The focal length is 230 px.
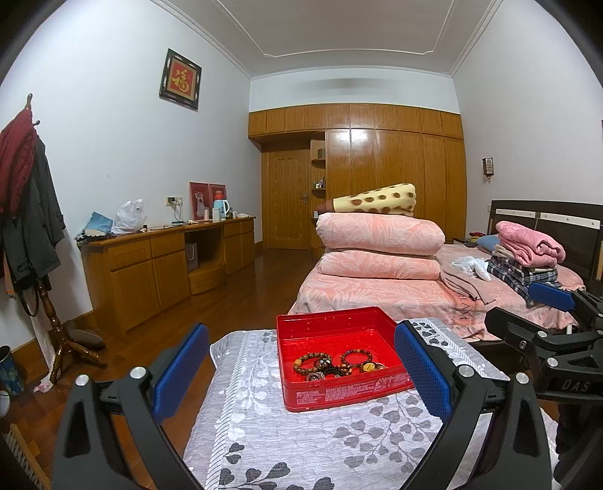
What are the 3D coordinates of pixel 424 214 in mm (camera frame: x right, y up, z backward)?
(1853, 639, -3120)

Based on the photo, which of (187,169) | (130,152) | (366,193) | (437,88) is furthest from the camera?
(437,88)

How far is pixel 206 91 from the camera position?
223.5 centimetres

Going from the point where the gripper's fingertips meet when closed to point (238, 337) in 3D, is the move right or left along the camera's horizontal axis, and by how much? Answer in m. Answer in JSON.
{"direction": "left", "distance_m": 0.151}

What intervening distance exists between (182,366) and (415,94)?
4192 millimetres

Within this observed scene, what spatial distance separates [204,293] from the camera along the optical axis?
2020 mm

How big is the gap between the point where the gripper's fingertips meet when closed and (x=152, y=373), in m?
0.086

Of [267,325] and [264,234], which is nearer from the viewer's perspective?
[267,325]

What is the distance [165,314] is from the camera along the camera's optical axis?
5.101ft

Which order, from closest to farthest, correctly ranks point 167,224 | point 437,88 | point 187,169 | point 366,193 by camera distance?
point 366,193, point 167,224, point 187,169, point 437,88

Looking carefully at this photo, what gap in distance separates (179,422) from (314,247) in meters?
3.493

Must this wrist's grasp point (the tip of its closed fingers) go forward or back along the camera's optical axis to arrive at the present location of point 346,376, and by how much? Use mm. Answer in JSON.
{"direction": "forward", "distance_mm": 166}

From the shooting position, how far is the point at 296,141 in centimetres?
371.6

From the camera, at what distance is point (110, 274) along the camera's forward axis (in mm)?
1043

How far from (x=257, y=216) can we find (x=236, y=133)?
1.550 metres

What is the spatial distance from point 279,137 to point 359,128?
133.9 centimetres

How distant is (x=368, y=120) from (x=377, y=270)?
9.727 feet

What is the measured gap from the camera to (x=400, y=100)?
280.9 centimetres

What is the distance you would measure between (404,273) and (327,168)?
105.36 inches

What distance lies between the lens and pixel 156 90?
1509mm

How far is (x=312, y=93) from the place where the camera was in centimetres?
309.9

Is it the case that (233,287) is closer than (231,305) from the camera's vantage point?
No

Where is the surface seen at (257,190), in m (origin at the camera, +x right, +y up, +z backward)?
(-0.795, 1.195, -4.009)

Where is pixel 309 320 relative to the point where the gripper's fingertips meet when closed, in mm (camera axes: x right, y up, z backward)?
(17, -111, -383)

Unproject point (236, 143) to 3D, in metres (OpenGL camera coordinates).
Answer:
(-0.997, 1.750, -3.160)

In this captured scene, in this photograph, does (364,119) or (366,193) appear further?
(364,119)

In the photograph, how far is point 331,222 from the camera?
1096mm
